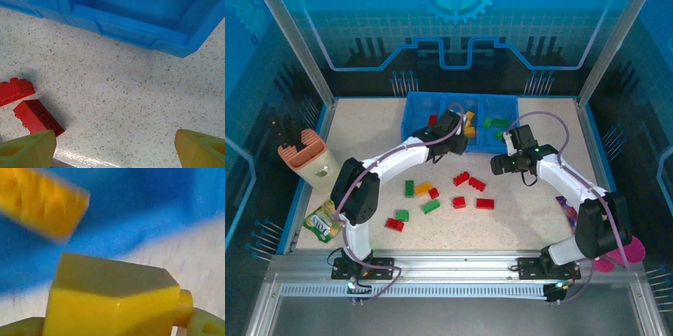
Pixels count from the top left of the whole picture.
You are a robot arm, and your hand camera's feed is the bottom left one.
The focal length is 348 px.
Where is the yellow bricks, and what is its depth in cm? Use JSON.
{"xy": [31, 192], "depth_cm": 21.5}
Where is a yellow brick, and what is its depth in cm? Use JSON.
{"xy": [102, 333], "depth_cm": 6.9}
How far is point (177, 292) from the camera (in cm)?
8.1
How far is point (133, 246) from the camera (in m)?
0.180
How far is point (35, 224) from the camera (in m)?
0.207
